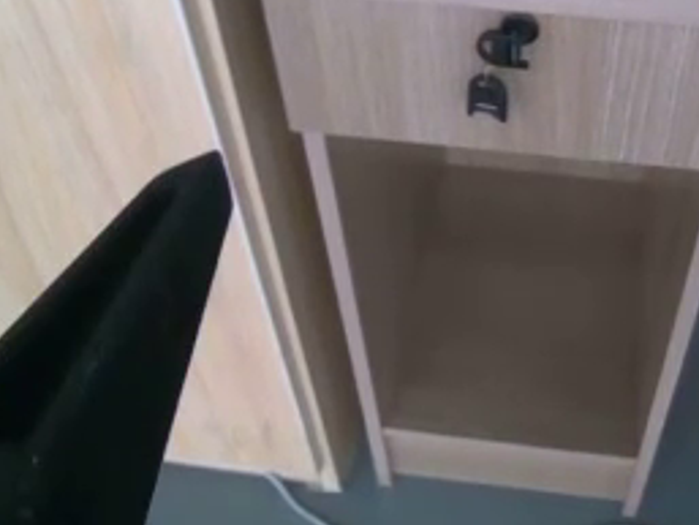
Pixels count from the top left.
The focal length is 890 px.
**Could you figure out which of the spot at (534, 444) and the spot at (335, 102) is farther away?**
I think the spot at (534, 444).

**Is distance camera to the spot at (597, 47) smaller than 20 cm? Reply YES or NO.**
NO

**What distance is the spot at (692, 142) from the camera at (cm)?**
About 51.7 cm.

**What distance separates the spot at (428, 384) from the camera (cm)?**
Roughly 93.8 cm from the viewpoint.

